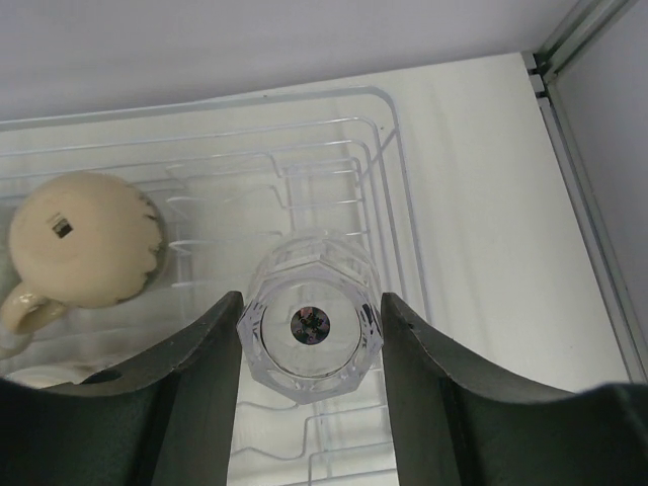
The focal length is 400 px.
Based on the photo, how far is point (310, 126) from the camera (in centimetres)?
40.0

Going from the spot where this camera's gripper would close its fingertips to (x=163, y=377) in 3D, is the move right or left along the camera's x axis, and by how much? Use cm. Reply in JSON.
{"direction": "left", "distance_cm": 2.6}

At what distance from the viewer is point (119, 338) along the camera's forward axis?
1.150ft

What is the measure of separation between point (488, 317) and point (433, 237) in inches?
3.53

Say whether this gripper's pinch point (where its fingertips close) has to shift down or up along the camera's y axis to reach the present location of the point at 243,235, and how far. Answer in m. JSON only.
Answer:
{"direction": "up", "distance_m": 0.031}

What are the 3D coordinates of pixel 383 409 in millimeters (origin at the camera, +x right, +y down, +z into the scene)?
(52, 143, 346)

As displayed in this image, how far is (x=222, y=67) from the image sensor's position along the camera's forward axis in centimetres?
38.2

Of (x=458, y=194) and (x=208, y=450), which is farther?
(x=458, y=194)

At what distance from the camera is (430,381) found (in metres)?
0.083

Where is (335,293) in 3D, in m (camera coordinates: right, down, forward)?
(0.004, 0.017, 0.144)

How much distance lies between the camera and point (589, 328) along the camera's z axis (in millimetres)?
370

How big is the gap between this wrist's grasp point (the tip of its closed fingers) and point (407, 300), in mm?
235

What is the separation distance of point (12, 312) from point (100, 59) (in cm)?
22.3

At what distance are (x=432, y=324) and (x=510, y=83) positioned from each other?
272 mm

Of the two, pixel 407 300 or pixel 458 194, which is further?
pixel 458 194

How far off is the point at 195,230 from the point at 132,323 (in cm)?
10.1

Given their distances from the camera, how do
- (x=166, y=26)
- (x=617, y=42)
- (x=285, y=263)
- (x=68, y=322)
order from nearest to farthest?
(x=285, y=263) < (x=166, y=26) < (x=68, y=322) < (x=617, y=42)

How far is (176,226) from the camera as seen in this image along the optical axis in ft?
1.225

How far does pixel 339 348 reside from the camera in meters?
0.143

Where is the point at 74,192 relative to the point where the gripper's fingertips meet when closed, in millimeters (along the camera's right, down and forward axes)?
(-160, -55, 109)

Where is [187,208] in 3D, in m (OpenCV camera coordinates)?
(-0.130, -0.037, 0.378)

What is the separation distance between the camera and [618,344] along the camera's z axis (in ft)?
1.220

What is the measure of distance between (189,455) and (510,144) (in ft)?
1.375

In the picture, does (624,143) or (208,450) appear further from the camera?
(624,143)

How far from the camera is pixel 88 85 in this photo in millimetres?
368

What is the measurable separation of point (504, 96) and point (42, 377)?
0.465m

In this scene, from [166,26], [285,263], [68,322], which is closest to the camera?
[285,263]
